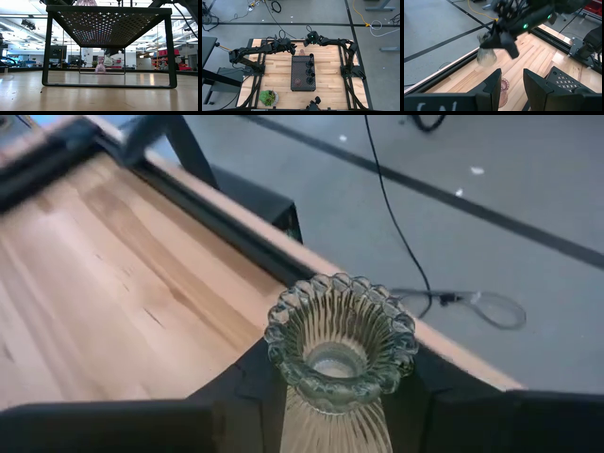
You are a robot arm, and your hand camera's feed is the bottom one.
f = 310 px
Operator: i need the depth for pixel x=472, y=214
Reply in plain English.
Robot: Pixel x=472, y=214 has a depth from the camera of 129.9 centimetres.
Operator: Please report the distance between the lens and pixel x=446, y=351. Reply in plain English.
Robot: Along the camera's viewing axis, pixel x=446, y=351 is 19.6 centimetres out.
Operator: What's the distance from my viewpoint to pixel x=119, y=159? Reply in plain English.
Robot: Along the camera's viewing axis, pixel x=119, y=159 is 35.8 centimetres out.
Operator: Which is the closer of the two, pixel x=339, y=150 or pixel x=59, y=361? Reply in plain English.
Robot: Between pixel x=339, y=150 and pixel x=59, y=361, the one more in the foreground is pixel x=59, y=361.
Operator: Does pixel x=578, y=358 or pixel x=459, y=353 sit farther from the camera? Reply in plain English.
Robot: Of pixel x=578, y=358 and pixel x=459, y=353, the more distant from the viewpoint is pixel x=578, y=358.
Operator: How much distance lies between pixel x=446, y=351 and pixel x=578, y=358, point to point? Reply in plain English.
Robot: Going straight from pixel x=446, y=351 to pixel x=578, y=358 covers 109.2 centimetres.
